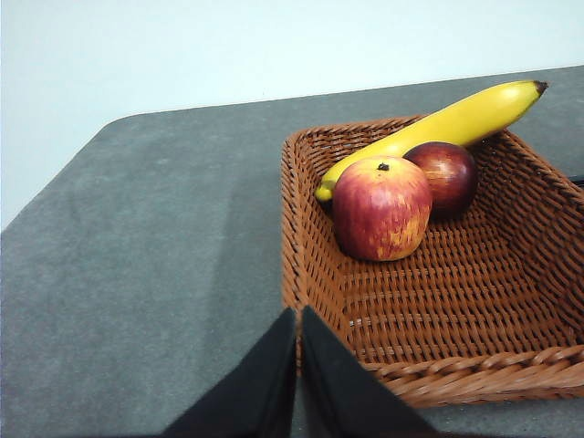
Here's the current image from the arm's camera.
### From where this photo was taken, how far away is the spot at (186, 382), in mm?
248 mm

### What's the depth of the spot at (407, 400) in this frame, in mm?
170 mm

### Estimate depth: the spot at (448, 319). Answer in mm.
258 mm

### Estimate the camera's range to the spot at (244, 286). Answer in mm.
314 mm

